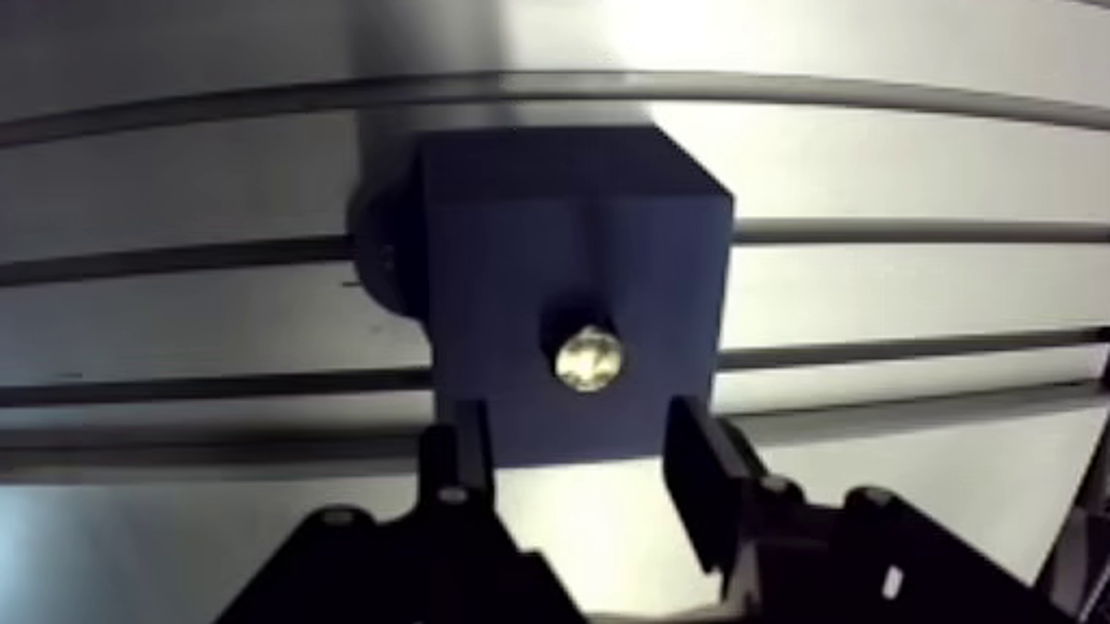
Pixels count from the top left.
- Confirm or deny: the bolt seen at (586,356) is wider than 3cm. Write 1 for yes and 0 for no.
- 0
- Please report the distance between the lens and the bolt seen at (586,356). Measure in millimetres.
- The depth is 197mm.
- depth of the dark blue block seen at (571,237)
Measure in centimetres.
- It's roughly 19.1cm from the lens.
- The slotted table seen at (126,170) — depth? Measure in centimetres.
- 24.9cm.
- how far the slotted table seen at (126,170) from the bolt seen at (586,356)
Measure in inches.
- The distance is about 6.1in.
